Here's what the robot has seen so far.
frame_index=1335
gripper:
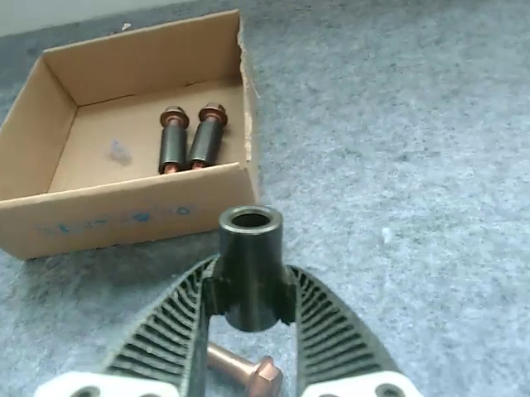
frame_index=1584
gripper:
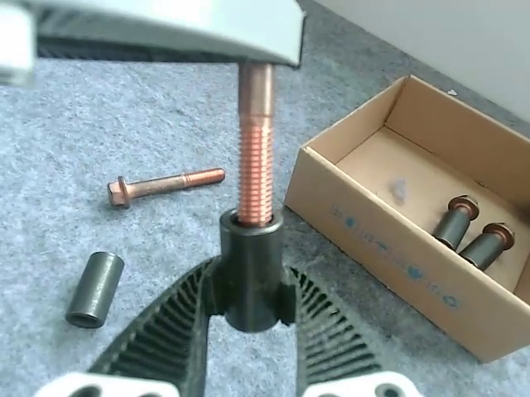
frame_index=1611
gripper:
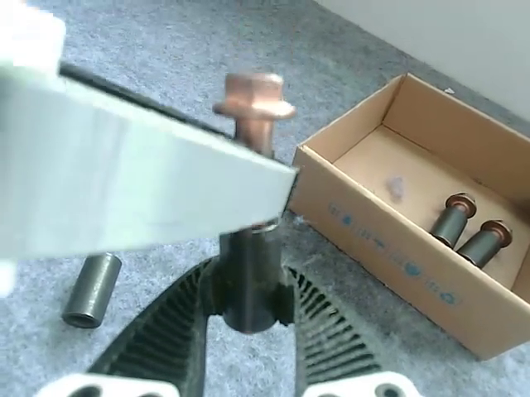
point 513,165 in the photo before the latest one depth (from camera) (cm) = 28.5
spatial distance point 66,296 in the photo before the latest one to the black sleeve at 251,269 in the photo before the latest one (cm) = 13.7
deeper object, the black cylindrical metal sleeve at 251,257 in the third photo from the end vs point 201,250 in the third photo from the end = point 201,250 in the third photo from the end
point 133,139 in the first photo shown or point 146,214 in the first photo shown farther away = point 133,139 in the first photo shown
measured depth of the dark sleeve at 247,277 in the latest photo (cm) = 10.2
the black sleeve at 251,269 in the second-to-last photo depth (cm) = 10.2
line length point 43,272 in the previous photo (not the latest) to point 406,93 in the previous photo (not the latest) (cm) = 28.5
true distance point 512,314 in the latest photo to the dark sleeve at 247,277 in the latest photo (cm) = 14.7
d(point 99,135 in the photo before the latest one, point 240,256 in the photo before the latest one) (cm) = 21.3
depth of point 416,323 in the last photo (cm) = 21.6
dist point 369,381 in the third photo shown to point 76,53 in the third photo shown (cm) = 35.9
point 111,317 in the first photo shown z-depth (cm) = 20.1
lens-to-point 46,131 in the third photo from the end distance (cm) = 27.1
